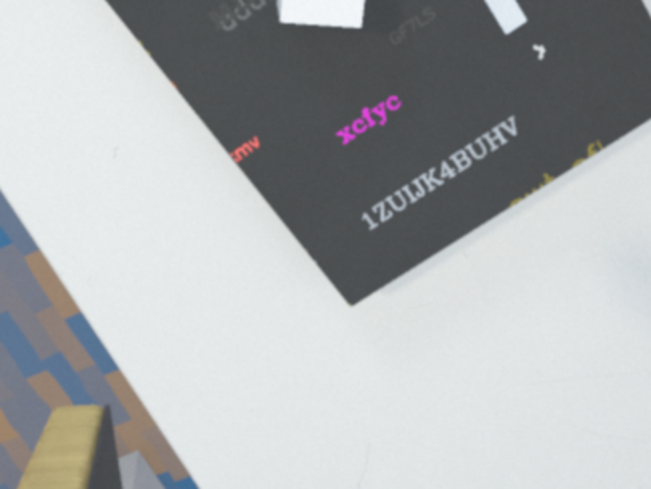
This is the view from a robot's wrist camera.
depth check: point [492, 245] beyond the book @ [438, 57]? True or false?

True.

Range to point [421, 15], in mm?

About 346 millimeters.

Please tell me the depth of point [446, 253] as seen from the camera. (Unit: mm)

About 432 millimeters.

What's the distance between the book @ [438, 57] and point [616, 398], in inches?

About 8.7 inches.

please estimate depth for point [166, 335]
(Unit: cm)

About 43.8 centimeters.

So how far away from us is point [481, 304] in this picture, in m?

About 0.446 meters.

